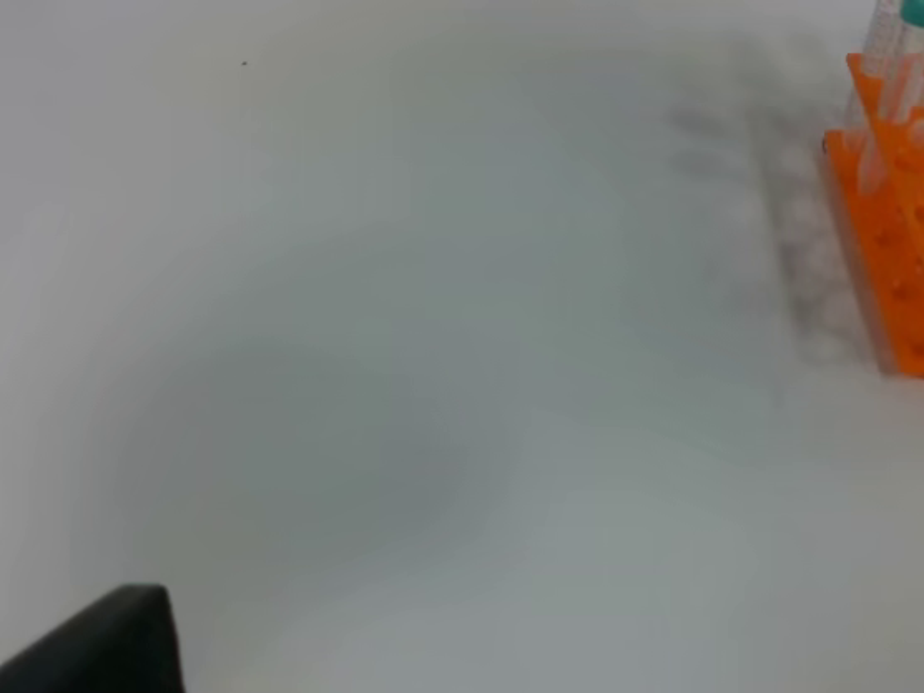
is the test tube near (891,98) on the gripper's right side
Yes.
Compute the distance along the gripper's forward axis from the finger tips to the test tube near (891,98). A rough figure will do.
Approximately 35 centimetres.
